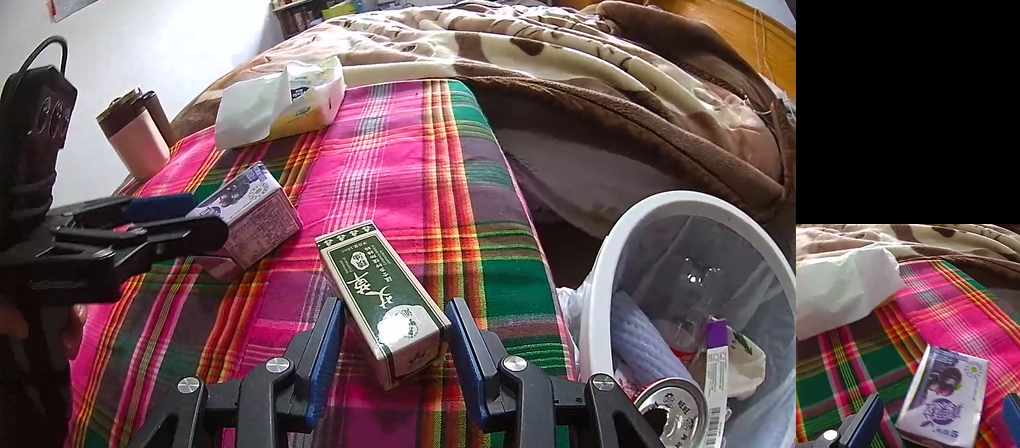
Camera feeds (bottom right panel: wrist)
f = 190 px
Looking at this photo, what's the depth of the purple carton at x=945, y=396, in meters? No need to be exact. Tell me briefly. The purple carton at x=945, y=396 sits 0.12 meters from the camera.
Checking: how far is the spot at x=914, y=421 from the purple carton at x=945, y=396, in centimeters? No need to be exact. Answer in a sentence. Taking depth into account, the spot at x=914, y=421 and the purple carton at x=945, y=396 are 3 centimeters apart.
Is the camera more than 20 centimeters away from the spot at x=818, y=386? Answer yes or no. no
